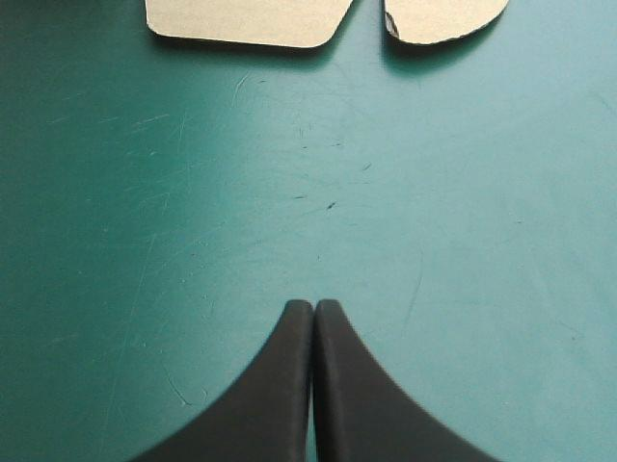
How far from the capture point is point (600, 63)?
1.030ft

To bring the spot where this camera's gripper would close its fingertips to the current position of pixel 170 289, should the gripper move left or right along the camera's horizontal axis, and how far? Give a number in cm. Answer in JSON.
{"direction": "left", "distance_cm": 7.1}

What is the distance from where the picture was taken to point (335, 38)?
0.320 meters

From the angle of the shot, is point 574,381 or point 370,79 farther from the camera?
point 370,79

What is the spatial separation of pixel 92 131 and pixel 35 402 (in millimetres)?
149

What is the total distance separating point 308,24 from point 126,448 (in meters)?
0.268

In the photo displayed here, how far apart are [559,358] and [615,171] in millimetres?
119

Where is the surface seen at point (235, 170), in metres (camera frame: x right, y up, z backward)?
(-0.041, 0.022, -0.273)

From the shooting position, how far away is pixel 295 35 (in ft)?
1.048

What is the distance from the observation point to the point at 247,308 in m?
0.238

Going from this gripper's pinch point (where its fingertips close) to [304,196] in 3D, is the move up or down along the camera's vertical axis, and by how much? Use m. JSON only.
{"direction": "up", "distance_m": 0.039}

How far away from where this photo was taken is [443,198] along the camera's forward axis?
0.267 metres

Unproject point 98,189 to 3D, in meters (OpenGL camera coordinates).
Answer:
(-0.116, 0.011, -0.267)

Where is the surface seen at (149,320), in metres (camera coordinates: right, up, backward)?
(-0.077, -0.055, -0.235)

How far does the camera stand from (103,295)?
24.0 centimetres

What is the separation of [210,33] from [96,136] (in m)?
0.102

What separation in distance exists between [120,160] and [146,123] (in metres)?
0.028

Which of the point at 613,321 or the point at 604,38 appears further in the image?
the point at 604,38

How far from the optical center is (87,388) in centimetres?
22.1

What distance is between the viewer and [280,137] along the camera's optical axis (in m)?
0.284

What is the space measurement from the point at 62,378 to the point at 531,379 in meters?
0.218

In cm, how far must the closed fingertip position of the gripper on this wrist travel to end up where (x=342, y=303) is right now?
11.9

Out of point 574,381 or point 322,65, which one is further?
point 322,65

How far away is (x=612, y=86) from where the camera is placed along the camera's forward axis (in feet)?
1.001

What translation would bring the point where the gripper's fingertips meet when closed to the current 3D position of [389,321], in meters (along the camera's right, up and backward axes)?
(0.039, -0.024, -0.114)
